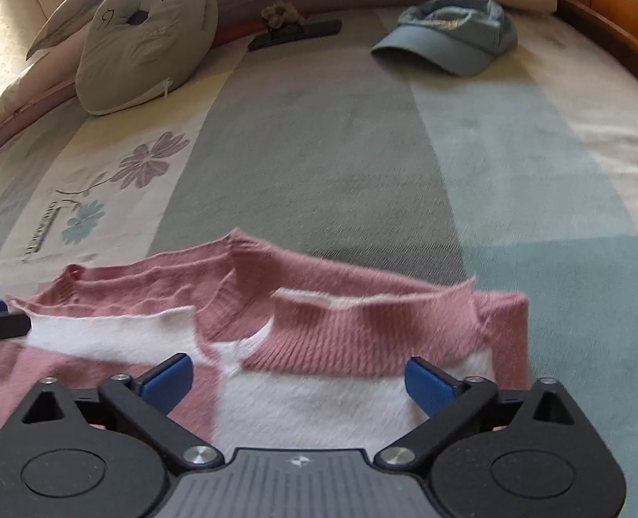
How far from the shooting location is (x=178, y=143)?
1.149ft

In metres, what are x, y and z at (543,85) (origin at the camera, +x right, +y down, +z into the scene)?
(0.281, -0.219, 0.303)

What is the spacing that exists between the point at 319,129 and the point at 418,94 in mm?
118

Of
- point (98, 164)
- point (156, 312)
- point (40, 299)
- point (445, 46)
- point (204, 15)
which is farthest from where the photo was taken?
point (204, 15)

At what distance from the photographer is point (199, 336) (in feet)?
0.59

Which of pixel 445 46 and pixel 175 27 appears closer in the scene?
pixel 445 46

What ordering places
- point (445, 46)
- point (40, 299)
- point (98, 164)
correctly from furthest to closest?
point (98, 164)
point (445, 46)
point (40, 299)

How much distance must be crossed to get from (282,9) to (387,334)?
0.55m

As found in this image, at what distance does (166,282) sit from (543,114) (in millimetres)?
392

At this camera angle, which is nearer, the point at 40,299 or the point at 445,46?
the point at 40,299

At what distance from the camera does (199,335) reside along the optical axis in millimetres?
182

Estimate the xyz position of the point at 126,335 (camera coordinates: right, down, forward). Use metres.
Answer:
(-0.123, 0.048, 0.184)

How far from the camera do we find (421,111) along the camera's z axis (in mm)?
294

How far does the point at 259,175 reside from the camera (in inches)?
10.96

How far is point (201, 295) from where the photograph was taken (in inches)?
8.21

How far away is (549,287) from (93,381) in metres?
0.30

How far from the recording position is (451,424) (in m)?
0.07

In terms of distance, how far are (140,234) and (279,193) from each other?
134 millimetres

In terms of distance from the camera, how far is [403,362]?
6.18 inches

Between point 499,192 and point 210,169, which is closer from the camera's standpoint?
point 499,192

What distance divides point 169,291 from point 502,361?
20.9 centimetres

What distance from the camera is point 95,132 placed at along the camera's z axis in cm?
45.3

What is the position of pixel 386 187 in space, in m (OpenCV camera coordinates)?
(0.050, -0.053, 0.242)
